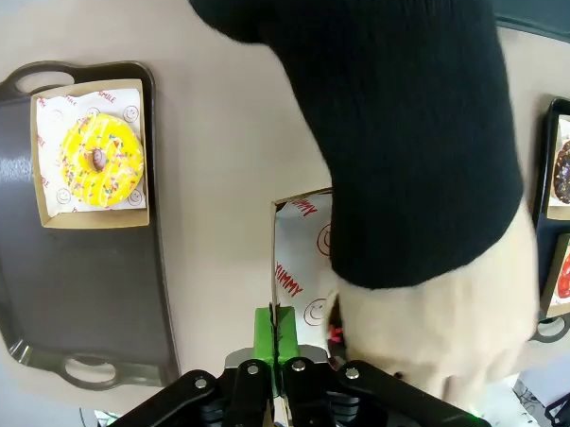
Depth of the spot at pixel (251, 210) from the viewer?
(A) 0.371 meters
(B) 0.600 meters
(C) 0.230 meters
A
Give the depth of the spot at pixel (311, 208) relative to the camera.
(A) 0.332 meters
(B) 0.154 meters
B
What distance separates the spot at pixel (167, 327) from the camera?
(A) 0.395 meters
(B) 0.825 meters
(C) 0.189 meters
A
